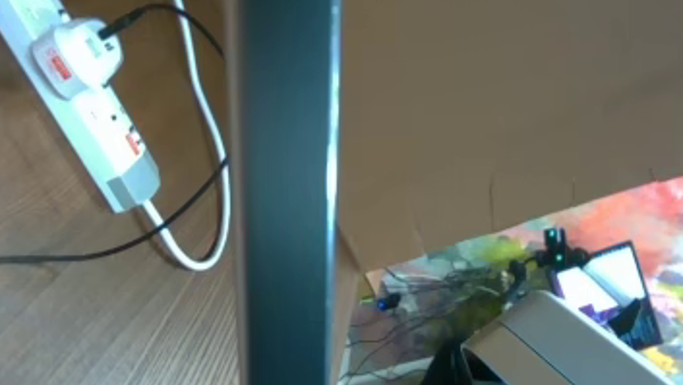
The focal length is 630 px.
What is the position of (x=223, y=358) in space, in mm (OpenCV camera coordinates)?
(-111, 156, 578)

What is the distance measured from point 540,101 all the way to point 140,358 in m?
0.61

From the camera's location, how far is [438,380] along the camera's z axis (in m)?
1.88

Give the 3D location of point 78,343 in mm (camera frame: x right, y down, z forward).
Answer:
(-184, 105, 423)

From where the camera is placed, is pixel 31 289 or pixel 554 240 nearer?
pixel 31 289

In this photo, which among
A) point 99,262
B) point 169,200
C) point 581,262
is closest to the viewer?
point 99,262

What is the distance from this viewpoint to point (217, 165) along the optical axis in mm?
678

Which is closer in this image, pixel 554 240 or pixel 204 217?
pixel 204 217

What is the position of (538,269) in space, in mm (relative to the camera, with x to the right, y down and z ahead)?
(762, 302, 2481)

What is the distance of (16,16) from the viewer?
0.44 metres

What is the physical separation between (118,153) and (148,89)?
0.13 meters

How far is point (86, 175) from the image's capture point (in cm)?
48.2

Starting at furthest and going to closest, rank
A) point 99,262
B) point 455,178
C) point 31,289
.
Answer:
point 455,178, point 99,262, point 31,289

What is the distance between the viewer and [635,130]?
842 millimetres

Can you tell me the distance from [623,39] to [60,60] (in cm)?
66.0

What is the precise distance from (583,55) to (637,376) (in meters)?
0.76

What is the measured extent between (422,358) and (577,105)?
6.128ft

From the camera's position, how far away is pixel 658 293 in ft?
8.42

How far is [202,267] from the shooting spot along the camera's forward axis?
581mm

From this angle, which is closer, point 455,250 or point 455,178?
point 455,178

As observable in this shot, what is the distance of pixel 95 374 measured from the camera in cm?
42.7

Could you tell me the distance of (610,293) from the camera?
2457mm

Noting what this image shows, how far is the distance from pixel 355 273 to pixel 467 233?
0.18 meters
